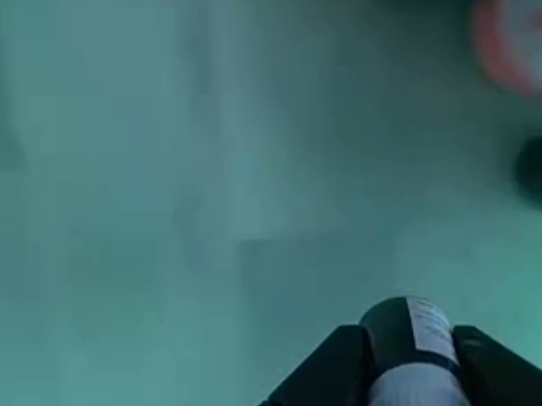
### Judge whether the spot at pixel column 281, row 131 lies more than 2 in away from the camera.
yes

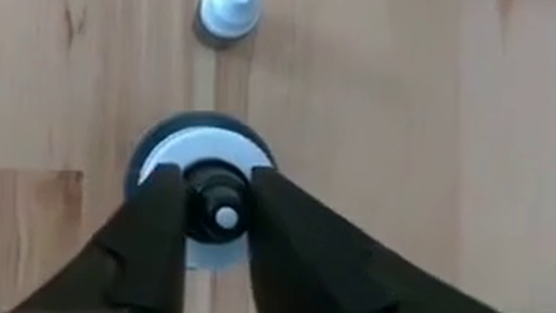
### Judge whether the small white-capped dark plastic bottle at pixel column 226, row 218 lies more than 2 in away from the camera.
yes

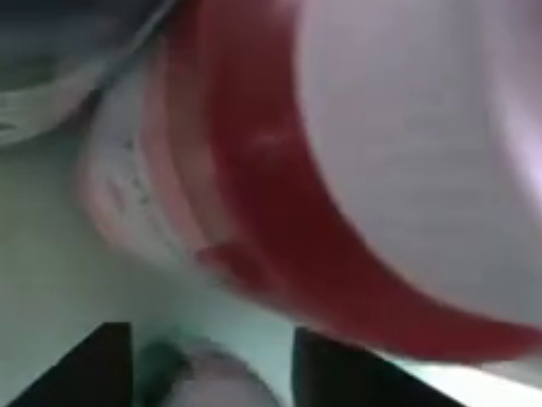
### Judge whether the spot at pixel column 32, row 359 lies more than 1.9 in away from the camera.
yes

